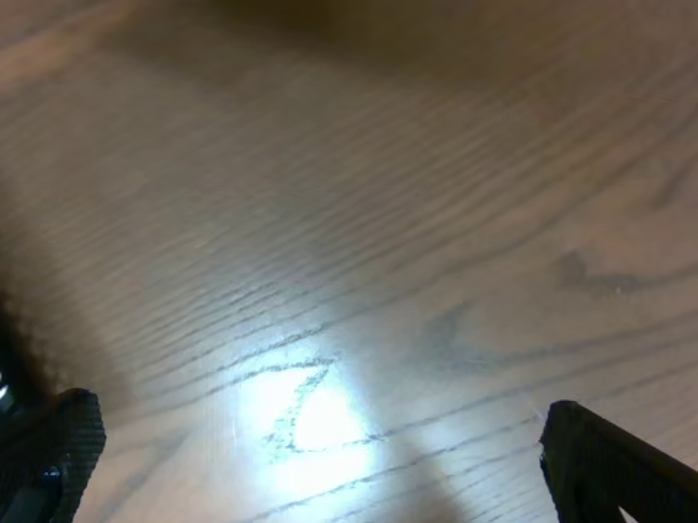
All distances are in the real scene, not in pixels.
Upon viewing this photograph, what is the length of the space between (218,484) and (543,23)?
0.901 ft

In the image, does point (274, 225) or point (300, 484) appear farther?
point (300, 484)

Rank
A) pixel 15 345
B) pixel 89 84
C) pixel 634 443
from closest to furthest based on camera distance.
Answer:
pixel 634 443 < pixel 89 84 < pixel 15 345

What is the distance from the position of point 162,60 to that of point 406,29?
10.7 centimetres

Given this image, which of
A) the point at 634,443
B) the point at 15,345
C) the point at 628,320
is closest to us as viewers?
the point at 634,443

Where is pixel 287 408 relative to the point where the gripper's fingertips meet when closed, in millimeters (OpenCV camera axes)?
(-26, 42, 147)

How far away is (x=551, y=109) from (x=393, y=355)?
0.448ft

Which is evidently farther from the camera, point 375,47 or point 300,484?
point 300,484

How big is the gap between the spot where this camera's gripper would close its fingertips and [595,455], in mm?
49

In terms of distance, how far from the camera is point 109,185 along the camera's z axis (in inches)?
8.24

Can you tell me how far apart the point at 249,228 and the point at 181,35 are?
8.9 cm

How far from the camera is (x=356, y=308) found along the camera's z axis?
23.3 cm

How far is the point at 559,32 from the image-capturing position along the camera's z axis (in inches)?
8.26

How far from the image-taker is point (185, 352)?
0.23 metres

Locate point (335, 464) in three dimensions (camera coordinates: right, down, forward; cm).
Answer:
(-0.8, 10.8, 25.2)

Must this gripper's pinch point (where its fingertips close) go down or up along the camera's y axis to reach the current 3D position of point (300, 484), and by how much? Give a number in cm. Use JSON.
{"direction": "down", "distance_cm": 8.6}

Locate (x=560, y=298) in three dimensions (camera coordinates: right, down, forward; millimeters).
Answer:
(104, 18, 239)

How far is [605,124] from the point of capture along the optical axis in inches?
8.69

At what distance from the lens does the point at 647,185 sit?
229mm

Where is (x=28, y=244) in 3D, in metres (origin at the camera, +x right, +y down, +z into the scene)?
(-0.152, -0.008, 0.213)

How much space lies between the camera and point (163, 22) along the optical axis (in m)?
0.20

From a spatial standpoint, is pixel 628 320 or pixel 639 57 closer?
pixel 639 57

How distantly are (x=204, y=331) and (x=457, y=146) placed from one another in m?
0.15

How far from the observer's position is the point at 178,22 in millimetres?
196

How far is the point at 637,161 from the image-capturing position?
0.23 meters

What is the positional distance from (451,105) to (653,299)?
0.464 feet

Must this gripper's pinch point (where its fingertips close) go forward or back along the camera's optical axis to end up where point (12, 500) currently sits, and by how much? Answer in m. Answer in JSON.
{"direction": "back", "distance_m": 0.027}
